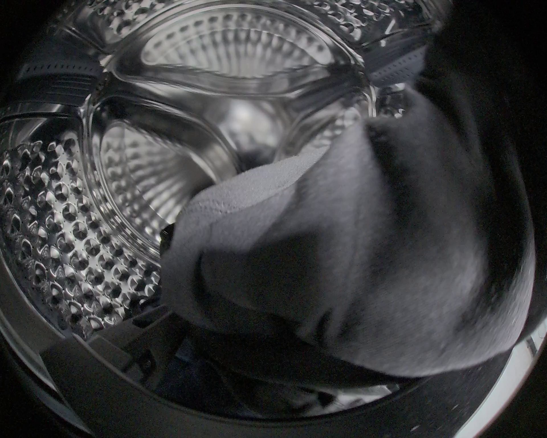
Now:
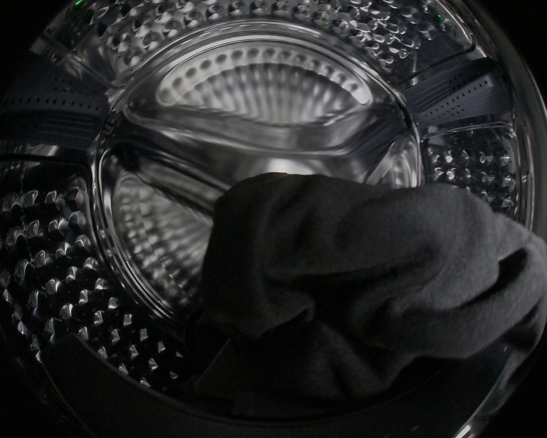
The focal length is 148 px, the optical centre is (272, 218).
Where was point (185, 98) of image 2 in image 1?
[165, 57]
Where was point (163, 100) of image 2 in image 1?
[147, 60]
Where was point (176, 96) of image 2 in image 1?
[157, 56]
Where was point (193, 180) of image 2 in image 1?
[171, 121]
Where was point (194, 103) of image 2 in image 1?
[172, 61]
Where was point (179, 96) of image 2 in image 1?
[160, 56]
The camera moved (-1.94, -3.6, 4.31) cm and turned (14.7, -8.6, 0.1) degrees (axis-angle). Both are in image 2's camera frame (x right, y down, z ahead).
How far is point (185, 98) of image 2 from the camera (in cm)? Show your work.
In image 1: (165, 57)
Lens distortion: too large to triangulate
Depth by eye: about 11.6 cm
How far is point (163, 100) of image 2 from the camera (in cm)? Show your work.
In image 1: (147, 60)
Lens distortion: too large to triangulate
Depth by eye: about 11.2 cm
